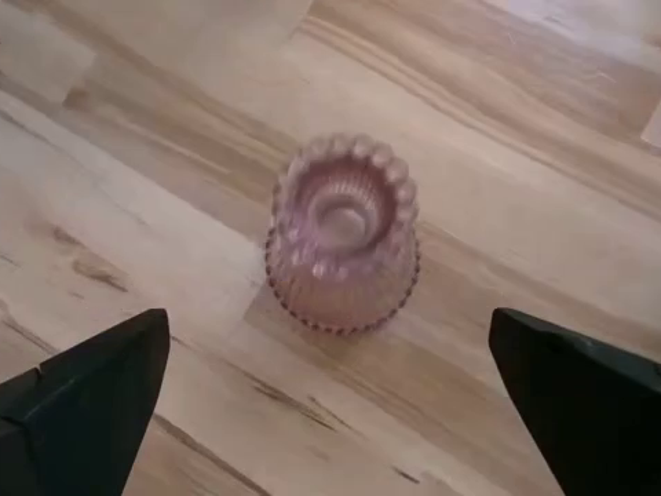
Measure the sideways offset of the pink holder at (340, 172) from the jaws. Answer in mm. Tell me briefly.
Roughly 2 millimetres right for the pink holder at (340, 172).
Distance of the pink holder at (340, 172) from the lens in mm? Tell me briefly.
Looks like 126 millimetres.
Identify whether the end effector should move up or down in the wrist image to point at the pink holder at (340, 172). Tell me briefly.
Up in the wrist-cam view.
